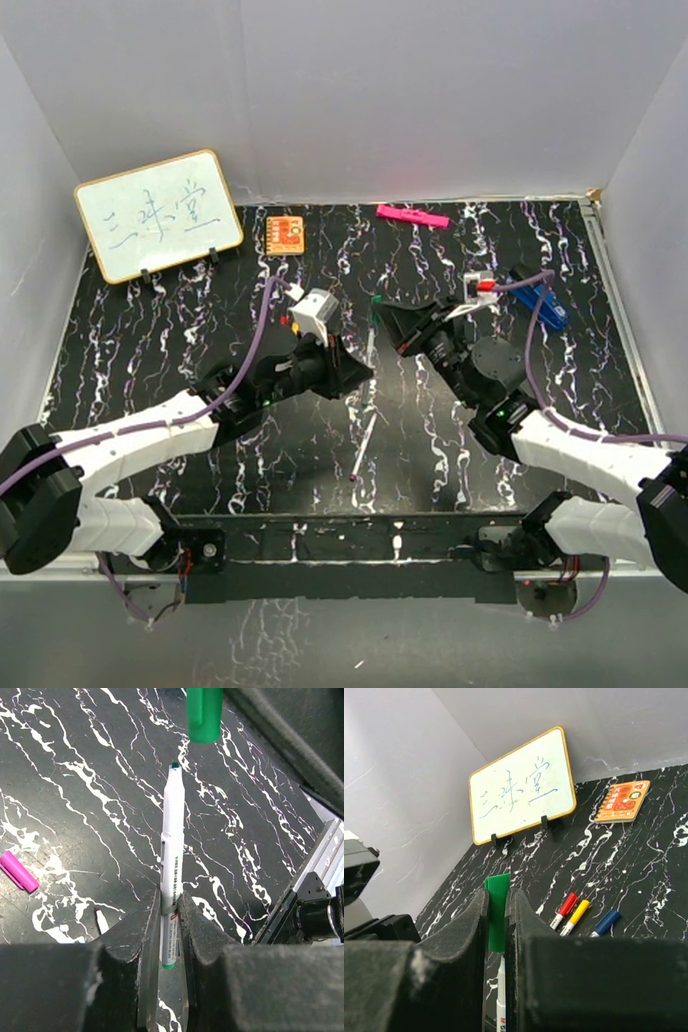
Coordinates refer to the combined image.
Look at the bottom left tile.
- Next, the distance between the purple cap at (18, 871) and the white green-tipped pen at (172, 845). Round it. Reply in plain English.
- The segment joining the purple cap at (18, 871) and the white green-tipped pen at (172, 845) has a length of 19 cm.
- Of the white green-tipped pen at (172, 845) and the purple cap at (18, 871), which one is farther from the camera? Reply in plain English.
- Of the purple cap at (18, 871) and the white green-tipped pen at (172, 845), the camera is farther from the purple cap.
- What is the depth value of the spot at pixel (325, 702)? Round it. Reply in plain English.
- Judging by eye, the spot at pixel (325, 702) is 9 cm from the camera.
